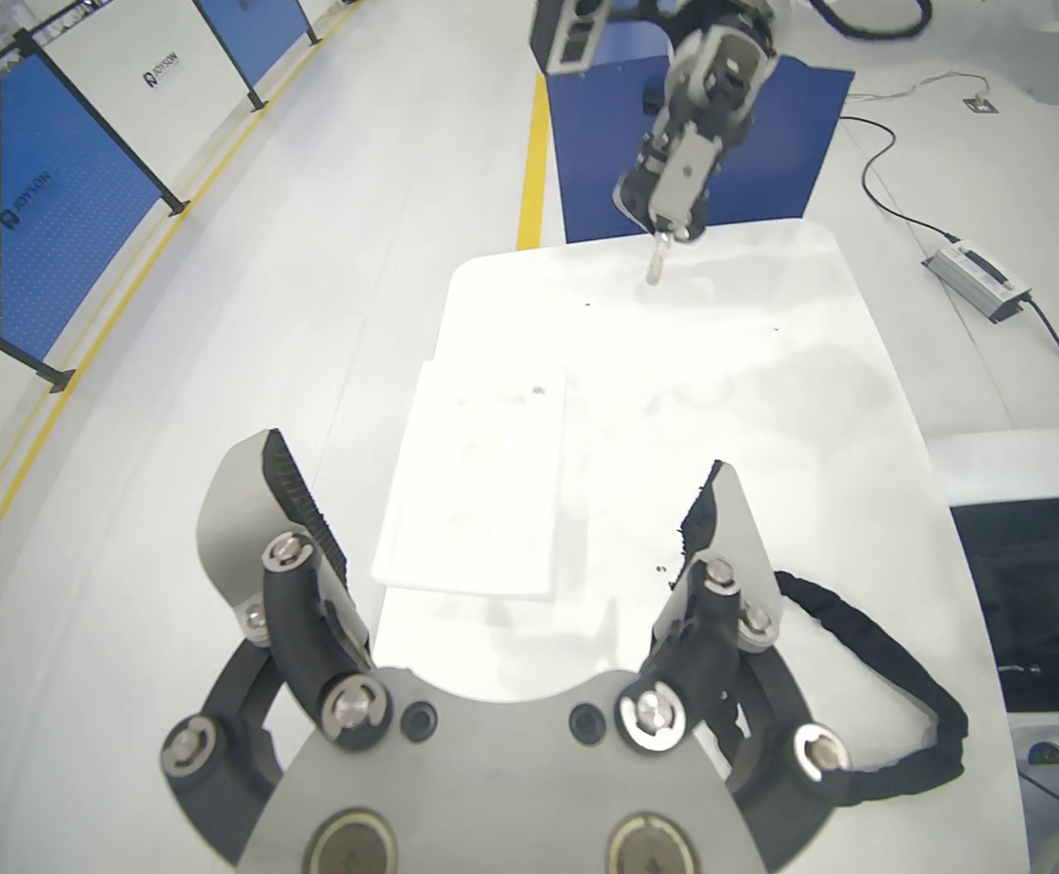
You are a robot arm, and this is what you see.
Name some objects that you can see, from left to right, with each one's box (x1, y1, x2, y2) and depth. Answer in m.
white partition panel: [48, 0, 246, 184], 2.333 m
white plastic tray: [372, 361, 564, 599], 0.453 m
blue partition panel: [548, 56, 853, 243], 0.568 m

